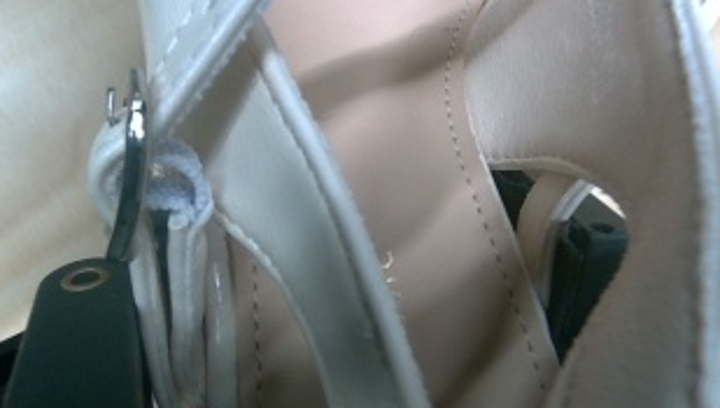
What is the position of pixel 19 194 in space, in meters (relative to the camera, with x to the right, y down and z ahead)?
(-0.102, -0.003, 0.144)

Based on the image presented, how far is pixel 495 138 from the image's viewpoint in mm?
118

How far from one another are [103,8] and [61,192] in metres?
0.06

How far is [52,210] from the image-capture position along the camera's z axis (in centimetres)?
14.6

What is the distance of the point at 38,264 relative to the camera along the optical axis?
0.15 m

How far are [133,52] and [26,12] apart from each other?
32 millimetres

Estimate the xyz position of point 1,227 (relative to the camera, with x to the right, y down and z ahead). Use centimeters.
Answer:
(-10.8, 0.7, 14.4)

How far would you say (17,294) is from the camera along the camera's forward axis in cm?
14.6

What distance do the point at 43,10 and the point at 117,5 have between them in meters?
0.02

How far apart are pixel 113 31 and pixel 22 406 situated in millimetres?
125

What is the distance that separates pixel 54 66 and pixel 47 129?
1.9 centimetres

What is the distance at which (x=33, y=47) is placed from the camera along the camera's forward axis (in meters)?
0.14

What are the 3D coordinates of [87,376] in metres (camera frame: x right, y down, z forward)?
(-0.033, 0.021, 0.059)

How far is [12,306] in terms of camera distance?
5.74 inches

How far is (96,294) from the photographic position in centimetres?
7.4

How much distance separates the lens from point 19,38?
14.1cm

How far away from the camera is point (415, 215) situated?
12.1cm
